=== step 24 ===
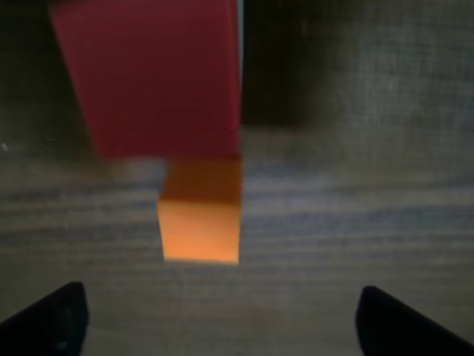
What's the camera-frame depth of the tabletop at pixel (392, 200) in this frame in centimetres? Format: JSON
{"result_cm": 13.1}
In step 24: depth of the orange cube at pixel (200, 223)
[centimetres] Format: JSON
{"result_cm": 10.0}
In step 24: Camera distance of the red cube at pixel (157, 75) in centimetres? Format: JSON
{"result_cm": 5.0}
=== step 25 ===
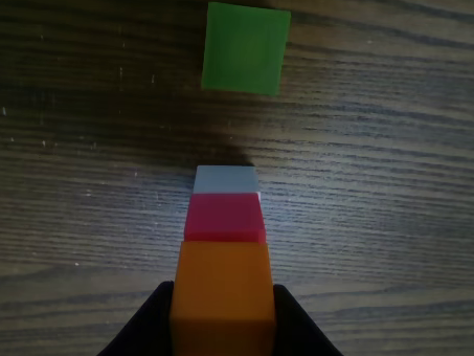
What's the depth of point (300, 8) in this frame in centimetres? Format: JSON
{"result_cm": 12.8}
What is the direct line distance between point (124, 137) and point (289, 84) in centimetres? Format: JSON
{"result_cm": 7.2}
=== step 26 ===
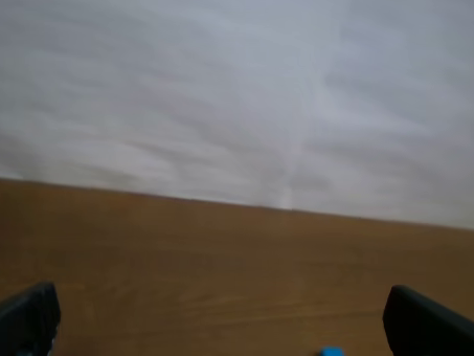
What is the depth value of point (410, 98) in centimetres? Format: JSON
{"result_cm": 68.7}
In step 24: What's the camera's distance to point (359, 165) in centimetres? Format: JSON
{"result_cm": 12.2}
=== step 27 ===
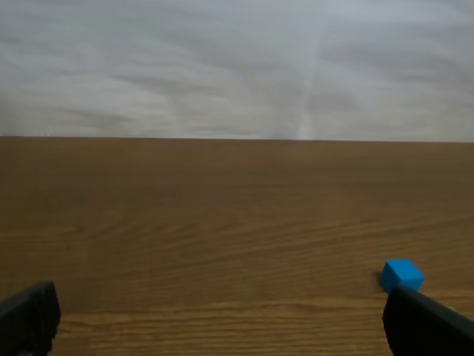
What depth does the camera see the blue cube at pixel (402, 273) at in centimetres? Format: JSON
{"result_cm": 33.5}
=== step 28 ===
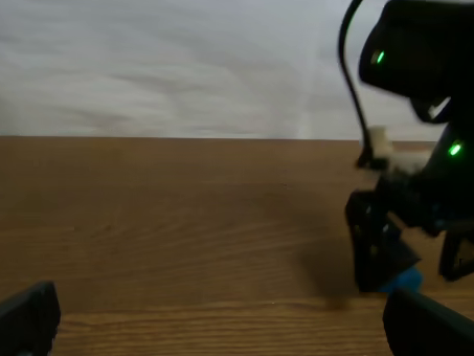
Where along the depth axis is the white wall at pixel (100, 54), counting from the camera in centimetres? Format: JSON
{"result_cm": 54.1}
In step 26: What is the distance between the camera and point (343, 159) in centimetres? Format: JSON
{"result_cm": 74.2}
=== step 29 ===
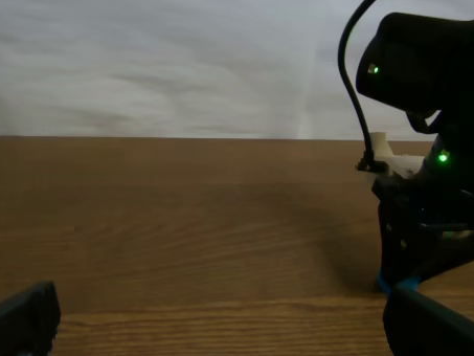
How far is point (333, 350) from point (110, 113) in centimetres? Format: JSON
{"result_cm": 50.5}
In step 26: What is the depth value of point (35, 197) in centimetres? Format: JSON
{"result_cm": 63.0}
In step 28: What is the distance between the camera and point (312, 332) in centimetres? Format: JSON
{"result_cm": 29.4}
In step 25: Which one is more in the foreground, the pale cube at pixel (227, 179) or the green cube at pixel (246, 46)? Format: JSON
{"result": "green cube"}
